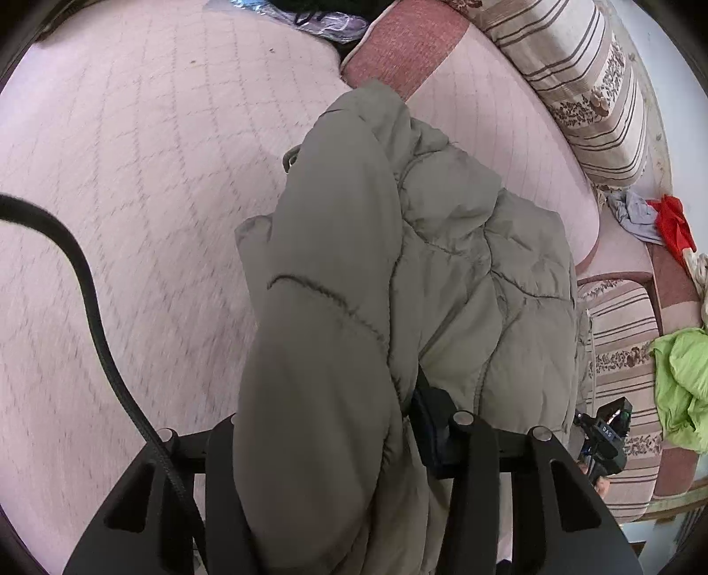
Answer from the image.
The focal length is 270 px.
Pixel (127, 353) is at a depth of 0.106 metres.
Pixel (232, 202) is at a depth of 0.163 metres.
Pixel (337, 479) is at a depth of 0.059 metres.
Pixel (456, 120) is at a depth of 0.329 metres.
